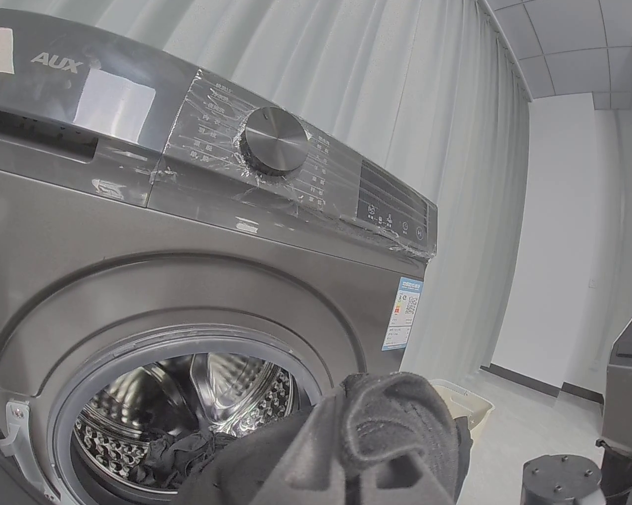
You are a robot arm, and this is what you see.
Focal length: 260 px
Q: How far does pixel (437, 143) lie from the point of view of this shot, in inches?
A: In camera coordinates, pixel (437, 143) has a depth of 41.7 inches.
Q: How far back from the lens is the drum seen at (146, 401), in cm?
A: The estimated depth of the drum seen at (146, 401) from the camera is 45.2 centimeters.
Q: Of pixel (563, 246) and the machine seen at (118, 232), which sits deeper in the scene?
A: Between the machine seen at (118, 232) and pixel (563, 246), the one that lies farther from the camera is pixel (563, 246).
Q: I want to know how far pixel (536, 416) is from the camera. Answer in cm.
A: The range from the camera to pixel (536, 416) is 116.7 centimeters.
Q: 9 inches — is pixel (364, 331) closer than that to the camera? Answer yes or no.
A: No
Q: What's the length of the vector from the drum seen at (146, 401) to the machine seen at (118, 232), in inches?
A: The real-world distance between the drum seen at (146, 401) and the machine seen at (118, 232) is approximately 19.3 inches.
